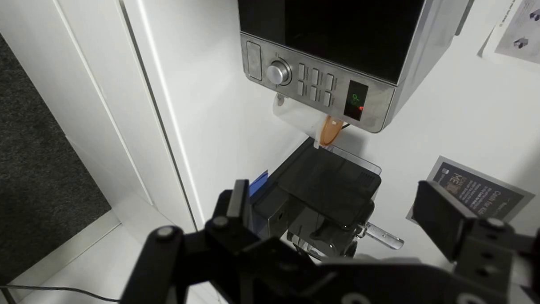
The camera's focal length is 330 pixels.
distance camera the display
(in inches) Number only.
15.9
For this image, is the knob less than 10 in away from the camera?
nope
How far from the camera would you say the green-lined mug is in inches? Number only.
no green-lined mug visible
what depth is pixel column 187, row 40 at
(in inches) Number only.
17.1
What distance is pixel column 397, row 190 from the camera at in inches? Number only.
42.2
